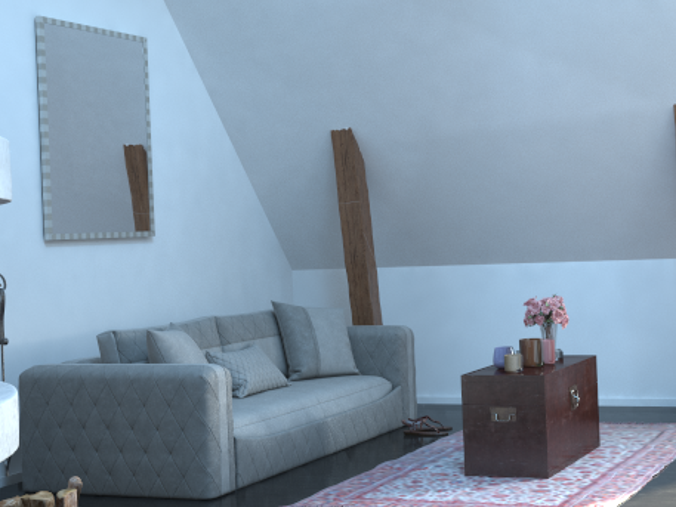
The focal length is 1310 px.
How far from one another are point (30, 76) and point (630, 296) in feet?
12.9

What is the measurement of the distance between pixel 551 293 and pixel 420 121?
1.49 meters

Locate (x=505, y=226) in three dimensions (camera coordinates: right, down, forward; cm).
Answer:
(110, -17, 854)

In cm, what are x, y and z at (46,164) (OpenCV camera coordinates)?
(-153, -47, 708)

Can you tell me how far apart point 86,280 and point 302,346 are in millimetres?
1312

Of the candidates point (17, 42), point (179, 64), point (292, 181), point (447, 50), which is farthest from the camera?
point (292, 181)

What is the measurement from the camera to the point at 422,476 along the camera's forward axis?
20.9 feet

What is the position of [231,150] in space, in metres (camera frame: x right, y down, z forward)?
(-0.70, -0.69, 8.81)

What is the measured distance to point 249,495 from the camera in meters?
6.16

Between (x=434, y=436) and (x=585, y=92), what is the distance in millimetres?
2196

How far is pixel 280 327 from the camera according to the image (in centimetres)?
793

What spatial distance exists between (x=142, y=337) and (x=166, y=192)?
1555 mm

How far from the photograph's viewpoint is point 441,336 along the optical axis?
29.5 feet

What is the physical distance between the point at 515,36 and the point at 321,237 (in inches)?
91.7

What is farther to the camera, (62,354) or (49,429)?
(62,354)

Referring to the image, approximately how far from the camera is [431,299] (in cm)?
903

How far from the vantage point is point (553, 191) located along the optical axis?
26.9ft

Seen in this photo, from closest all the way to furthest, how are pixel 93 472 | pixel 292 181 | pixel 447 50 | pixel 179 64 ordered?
pixel 93 472 → pixel 447 50 → pixel 179 64 → pixel 292 181

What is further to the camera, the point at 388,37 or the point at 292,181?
the point at 292,181

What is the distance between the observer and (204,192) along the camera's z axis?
851 cm

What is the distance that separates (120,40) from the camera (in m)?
7.70

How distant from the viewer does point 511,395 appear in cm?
621

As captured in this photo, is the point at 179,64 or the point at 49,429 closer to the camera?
the point at 49,429
